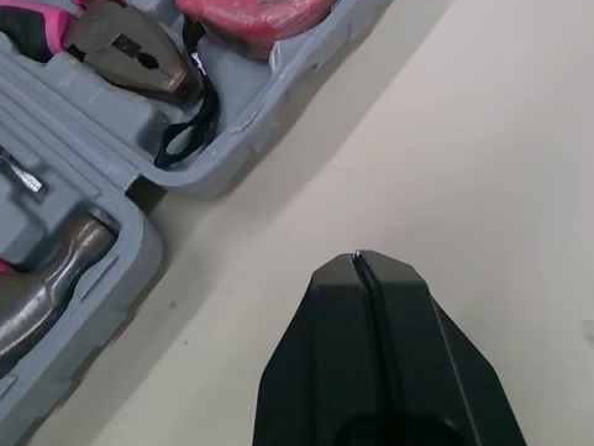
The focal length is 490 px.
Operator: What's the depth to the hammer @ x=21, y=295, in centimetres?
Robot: Roughly 14.7 centimetres from the viewpoint.
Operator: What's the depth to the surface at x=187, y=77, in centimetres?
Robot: Roughly 16.0 centimetres from the viewpoint.
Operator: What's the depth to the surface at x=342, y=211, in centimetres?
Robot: Roughly 15.0 centimetres from the viewpoint.
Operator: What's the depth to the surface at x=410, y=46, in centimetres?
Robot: Roughly 16.4 centimetres from the viewpoint.
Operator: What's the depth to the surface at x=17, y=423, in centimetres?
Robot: Roughly 13.6 centimetres from the viewpoint.
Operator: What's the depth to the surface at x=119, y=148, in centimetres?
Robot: Roughly 15.5 centimetres from the viewpoint.
